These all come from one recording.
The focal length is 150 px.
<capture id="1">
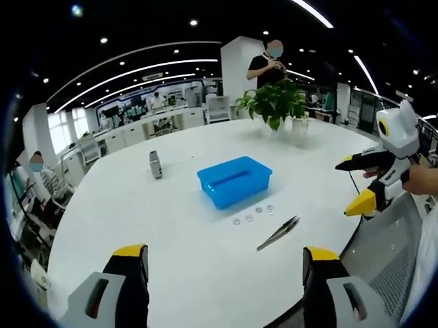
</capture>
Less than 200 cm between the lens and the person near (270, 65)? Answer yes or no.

Yes.

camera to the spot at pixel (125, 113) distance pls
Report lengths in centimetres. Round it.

389 cm.

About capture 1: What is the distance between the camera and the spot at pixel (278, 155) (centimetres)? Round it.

56 cm.

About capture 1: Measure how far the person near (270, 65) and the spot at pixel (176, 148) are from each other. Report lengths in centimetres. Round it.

133 cm.

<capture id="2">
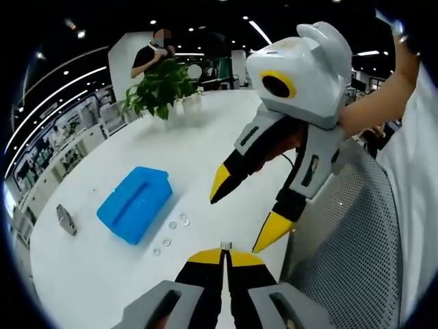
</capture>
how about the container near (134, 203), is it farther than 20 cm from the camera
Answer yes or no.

Yes.

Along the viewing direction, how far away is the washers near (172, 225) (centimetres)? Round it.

25 cm.

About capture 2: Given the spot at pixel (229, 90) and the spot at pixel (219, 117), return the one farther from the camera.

The spot at pixel (229, 90).

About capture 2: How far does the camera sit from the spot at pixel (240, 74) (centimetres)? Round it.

487 cm.

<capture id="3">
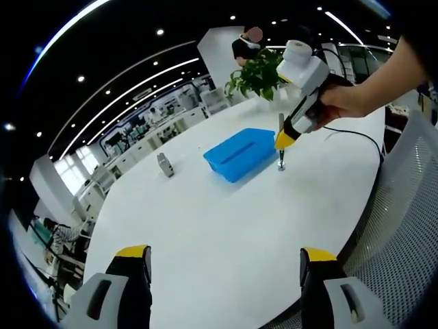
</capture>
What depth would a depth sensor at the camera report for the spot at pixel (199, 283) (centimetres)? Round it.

17 cm.

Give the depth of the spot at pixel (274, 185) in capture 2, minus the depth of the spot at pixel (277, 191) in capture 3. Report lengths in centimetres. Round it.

5 cm.

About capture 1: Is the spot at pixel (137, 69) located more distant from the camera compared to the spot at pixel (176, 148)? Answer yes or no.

Yes.

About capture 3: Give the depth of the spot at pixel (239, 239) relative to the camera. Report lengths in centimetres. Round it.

21 cm.

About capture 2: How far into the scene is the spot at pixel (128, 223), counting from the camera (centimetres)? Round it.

25 cm.

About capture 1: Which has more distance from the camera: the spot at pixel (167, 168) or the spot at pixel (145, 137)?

The spot at pixel (145, 137).

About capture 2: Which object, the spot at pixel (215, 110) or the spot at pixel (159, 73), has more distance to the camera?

The spot at pixel (215, 110).

